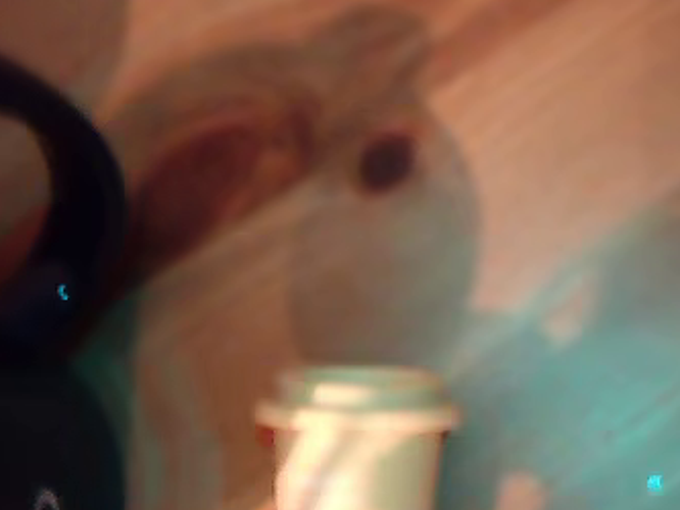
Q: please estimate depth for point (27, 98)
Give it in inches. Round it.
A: Its depth is about 6 inches.
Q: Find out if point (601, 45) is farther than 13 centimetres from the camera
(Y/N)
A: Y
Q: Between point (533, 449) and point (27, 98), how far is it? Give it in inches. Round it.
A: 4 inches or so.
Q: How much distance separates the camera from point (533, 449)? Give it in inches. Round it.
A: The depth is 7 inches.
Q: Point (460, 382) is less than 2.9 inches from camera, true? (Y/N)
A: N
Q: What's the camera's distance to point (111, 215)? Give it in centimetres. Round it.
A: Around 17 centimetres.
